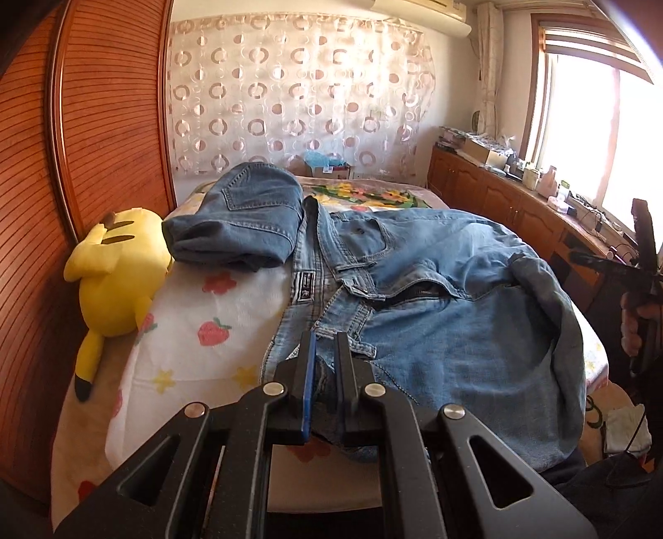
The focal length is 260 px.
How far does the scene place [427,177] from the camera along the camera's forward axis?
7.114 feet

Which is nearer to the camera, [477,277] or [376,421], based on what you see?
[376,421]

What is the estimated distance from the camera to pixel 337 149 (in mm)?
1949

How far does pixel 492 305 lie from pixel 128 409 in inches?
15.12

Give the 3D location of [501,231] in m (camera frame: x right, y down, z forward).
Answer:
(0.389, -0.104, 0.464)

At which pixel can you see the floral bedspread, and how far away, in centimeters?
[364,193], 135.3 centimeters

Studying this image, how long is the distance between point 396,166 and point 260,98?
1.29 m

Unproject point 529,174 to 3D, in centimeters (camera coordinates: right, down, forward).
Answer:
(144.7, -74.3, 127.6)

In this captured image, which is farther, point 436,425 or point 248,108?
point 248,108

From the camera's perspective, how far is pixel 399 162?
6.711 feet

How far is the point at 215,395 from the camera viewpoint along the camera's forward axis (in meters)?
0.18

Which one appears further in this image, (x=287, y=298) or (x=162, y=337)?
(x=287, y=298)

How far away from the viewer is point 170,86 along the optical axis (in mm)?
1338

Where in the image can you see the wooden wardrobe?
[83, 125]

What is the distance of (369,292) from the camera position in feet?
0.83

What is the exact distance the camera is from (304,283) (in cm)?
27.0

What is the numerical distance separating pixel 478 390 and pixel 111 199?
1.01m

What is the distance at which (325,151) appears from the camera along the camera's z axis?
6.388 feet

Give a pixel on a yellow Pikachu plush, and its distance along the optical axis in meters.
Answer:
[116, 273], 0.371 meters

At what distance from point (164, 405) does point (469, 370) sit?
26.2cm

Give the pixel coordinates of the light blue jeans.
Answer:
(435, 299)
